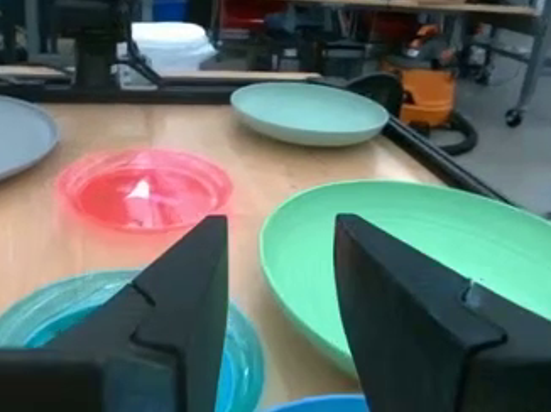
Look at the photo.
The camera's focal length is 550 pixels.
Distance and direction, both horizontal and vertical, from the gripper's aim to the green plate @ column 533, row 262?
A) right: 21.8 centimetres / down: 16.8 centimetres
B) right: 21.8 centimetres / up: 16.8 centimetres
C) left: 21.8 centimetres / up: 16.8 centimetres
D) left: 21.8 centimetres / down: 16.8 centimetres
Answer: A
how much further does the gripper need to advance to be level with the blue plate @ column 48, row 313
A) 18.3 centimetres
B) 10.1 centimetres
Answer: A
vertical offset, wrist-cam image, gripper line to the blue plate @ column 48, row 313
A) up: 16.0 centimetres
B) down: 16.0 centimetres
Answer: B
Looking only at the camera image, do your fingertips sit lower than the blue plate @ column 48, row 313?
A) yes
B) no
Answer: B
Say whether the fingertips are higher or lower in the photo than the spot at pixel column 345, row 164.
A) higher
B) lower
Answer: B
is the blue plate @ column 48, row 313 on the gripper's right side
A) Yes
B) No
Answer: B
